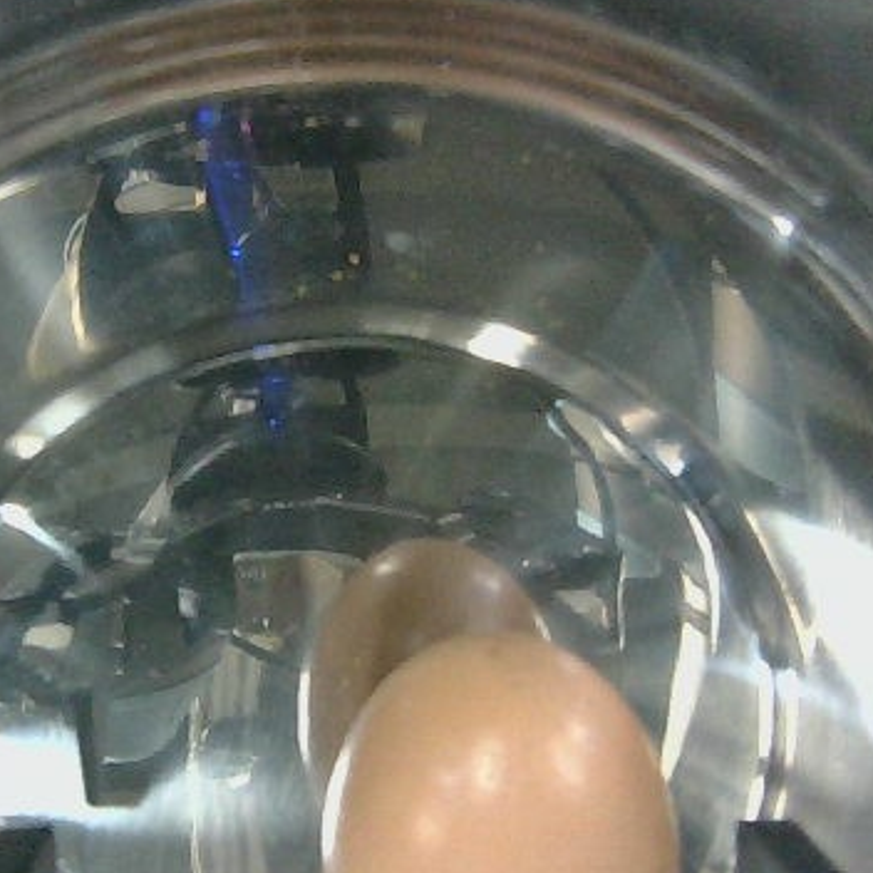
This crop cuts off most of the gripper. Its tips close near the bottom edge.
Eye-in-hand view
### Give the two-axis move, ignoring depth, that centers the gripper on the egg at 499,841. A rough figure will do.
Roughly 1 cm right and 2 cm up.

